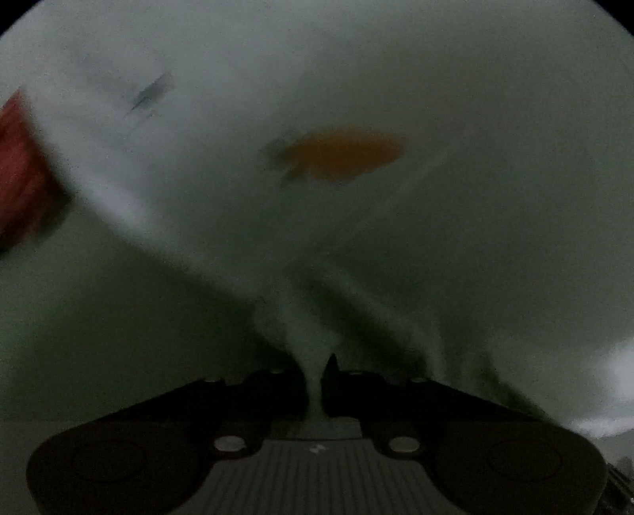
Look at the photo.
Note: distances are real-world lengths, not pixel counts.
Q: What distance separates point (497,328) from point (466,196)?
A: 12.1 cm.
Q: Figure out the depth difference between point (497,328) and the closer point (528,125)
A: 9.9 cm.
Q: Distance of point (552,201) relative to point (117,297)?
A: 31.6 cm.
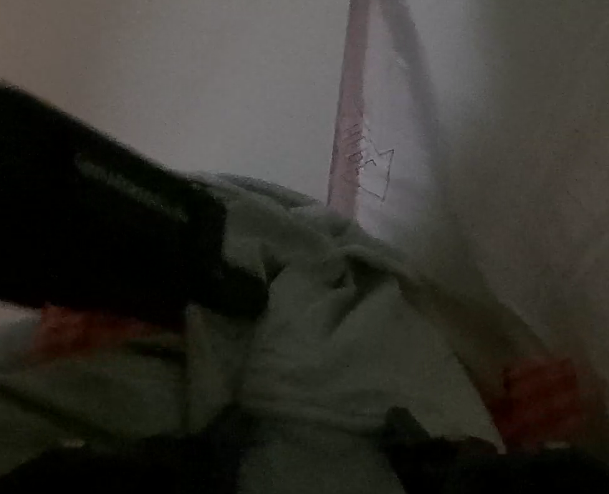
Q: What distance separates point (522,41) from point (459,151)?
A: 8.2 cm.
Q: Distance of point (545,318) relative to point (538,49)?
A: 14.8 cm.
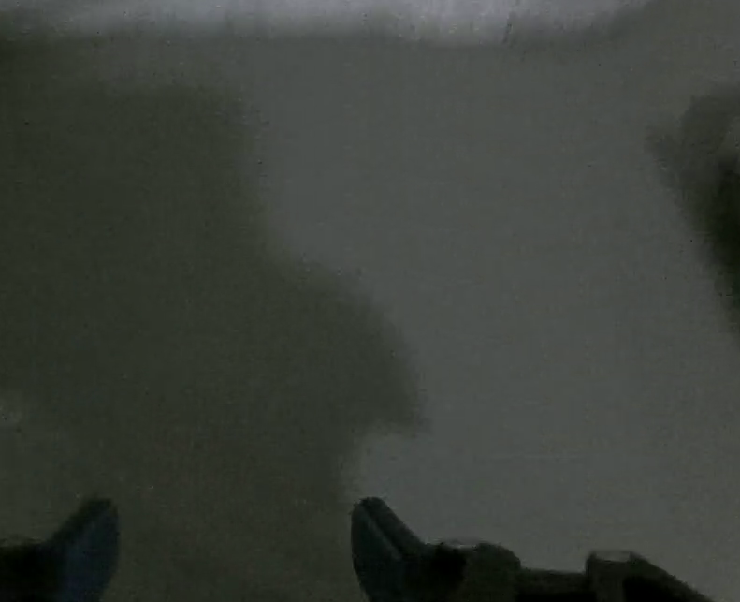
Q: What distance separates point (528,252) from point (303,113)?
A: 12.4 cm.
Q: Distance of point (631,15) relative to point (465,284)?
A: 25.6 cm.
